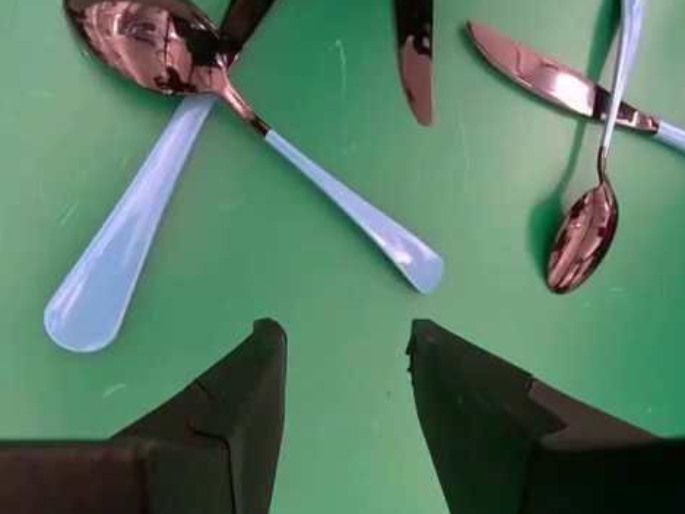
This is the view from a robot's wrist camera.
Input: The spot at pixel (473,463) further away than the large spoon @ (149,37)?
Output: No.
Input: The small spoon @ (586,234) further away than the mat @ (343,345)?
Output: Yes.
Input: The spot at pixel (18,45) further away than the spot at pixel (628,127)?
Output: No.
